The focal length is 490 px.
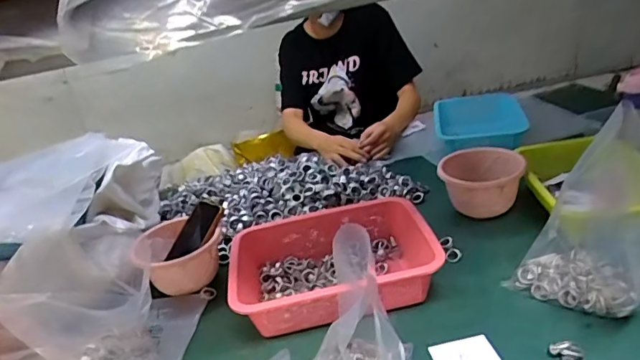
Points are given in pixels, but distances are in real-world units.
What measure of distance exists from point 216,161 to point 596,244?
1725 mm

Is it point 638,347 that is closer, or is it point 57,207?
point 638,347

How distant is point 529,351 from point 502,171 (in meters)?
0.467

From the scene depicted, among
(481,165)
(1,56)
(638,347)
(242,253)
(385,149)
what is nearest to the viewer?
(1,56)

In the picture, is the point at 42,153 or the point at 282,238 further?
the point at 42,153

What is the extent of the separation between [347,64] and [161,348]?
43.23 inches

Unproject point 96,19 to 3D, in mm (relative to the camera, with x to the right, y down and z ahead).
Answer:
(-185, -133, 409)

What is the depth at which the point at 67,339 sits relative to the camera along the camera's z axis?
22.20 inches

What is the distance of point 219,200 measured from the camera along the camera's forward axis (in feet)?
3.345

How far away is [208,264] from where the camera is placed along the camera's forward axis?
32.91 inches

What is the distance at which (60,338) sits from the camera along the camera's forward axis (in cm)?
55.7

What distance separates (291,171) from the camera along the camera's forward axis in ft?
3.310

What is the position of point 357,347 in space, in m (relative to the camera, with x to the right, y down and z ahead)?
(0.048, 0.212, 0.626)

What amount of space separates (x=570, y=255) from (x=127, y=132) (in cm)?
195.5

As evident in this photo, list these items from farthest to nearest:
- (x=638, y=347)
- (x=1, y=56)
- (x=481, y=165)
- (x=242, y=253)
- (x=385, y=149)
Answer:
(x=385, y=149) → (x=481, y=165) → (x=242, y=253) → (x=638, y=347) → (x=1, y=56)

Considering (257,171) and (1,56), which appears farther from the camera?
(257,171)

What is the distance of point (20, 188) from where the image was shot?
2.893 feet

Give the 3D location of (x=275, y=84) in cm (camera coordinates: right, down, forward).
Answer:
(-18.8, -39.9, 207.5)

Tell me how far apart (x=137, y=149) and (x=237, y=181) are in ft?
0.697

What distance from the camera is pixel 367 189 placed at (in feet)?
3.228

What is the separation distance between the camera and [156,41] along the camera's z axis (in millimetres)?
398

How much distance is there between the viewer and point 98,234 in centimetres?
84.5

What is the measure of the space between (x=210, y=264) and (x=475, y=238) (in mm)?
451
